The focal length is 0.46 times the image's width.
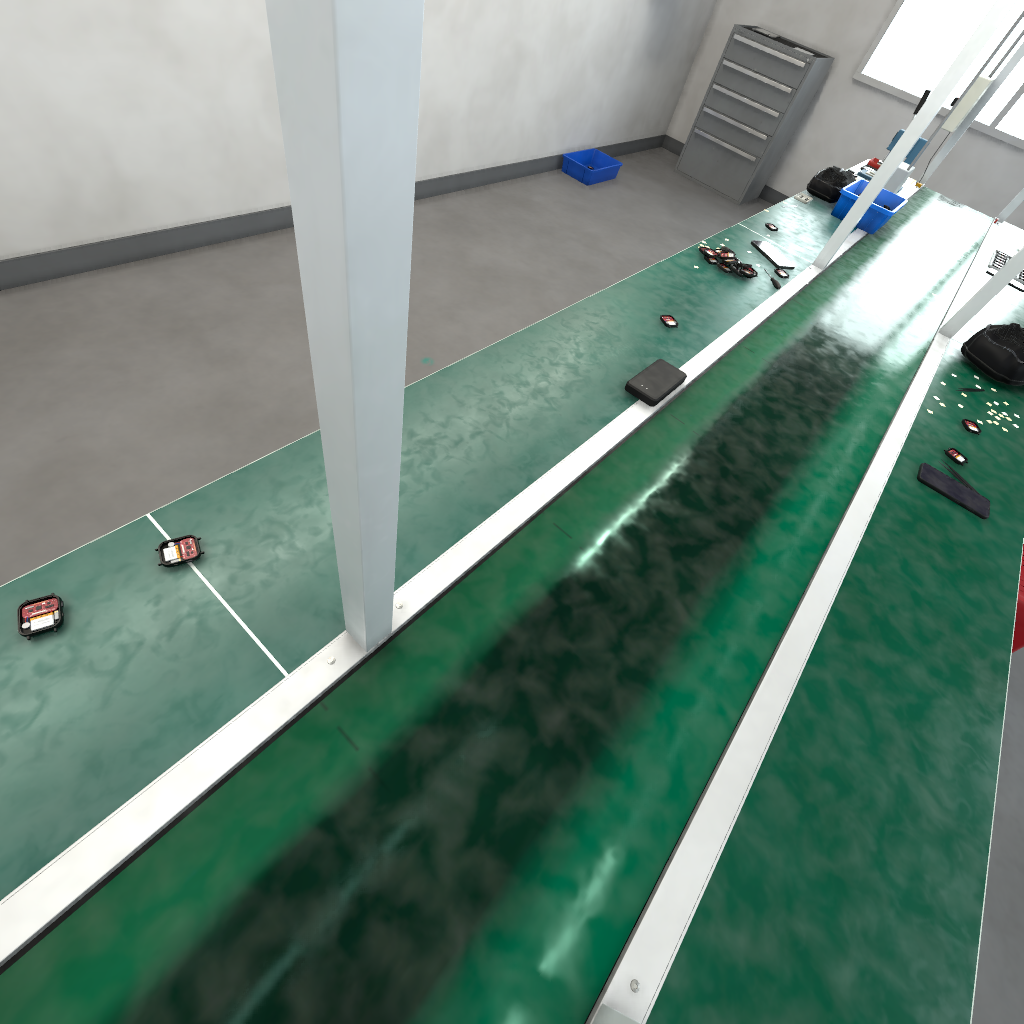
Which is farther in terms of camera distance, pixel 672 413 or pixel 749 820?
pixel 672 413

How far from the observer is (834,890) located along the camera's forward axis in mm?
559

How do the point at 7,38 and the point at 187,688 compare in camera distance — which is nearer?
the point at 187,688

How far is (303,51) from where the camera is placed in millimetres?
176

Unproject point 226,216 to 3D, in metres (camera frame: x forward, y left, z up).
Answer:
(2.280, 1.316, 1.362)

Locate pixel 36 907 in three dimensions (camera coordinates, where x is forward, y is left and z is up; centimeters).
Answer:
(41.9, 40.3, -33.5)

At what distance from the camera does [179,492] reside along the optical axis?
1513 millimetres

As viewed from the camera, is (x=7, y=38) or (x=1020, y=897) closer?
(x=1020, y=897)

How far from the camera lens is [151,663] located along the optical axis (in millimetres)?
548

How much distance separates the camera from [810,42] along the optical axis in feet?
12.445

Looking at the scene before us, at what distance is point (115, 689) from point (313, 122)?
1.931 ft

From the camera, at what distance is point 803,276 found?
1.615 meters

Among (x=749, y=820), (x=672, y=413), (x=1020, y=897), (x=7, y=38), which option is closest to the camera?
(x=749, y=820)

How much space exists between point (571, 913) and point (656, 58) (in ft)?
17.529

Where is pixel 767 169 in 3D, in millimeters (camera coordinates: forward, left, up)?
(4204, -2171, 2911)

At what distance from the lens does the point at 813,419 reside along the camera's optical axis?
3.716 ft

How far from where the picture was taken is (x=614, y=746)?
60.5 centimetres

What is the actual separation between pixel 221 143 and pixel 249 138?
127 mm

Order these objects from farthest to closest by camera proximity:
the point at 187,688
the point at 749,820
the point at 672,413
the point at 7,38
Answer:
the point at 7,38
the point at 672,413
the point at 749,820
the point at 187,688

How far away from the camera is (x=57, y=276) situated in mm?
1948

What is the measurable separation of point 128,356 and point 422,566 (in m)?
1.793

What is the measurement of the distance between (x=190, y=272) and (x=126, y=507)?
4.172 ft

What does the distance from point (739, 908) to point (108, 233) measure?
2831 mm
